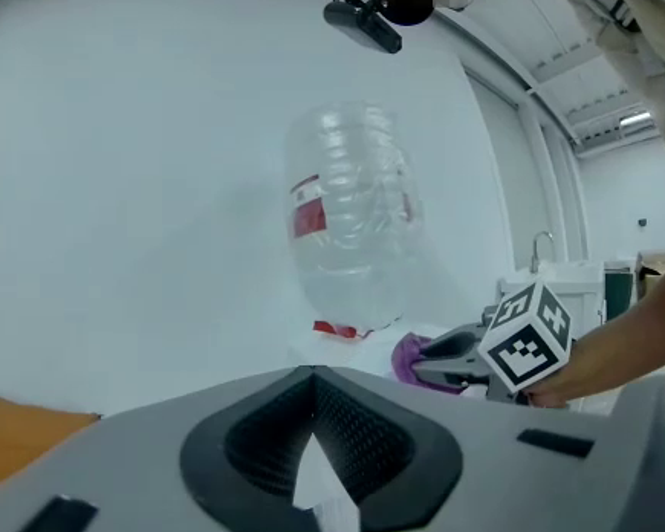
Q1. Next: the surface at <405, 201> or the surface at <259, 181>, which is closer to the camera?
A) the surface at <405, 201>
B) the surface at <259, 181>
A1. A

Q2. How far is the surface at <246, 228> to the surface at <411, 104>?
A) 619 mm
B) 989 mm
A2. B

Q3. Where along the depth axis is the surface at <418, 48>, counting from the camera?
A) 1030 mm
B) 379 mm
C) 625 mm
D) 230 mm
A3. A

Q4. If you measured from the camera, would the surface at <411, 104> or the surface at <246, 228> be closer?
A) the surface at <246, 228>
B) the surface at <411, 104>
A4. A

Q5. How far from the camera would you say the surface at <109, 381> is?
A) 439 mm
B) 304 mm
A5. A

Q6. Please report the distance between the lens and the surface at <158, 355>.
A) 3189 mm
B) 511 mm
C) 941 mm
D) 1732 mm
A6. B

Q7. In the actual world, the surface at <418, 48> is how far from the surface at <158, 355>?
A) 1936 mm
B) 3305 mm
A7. A

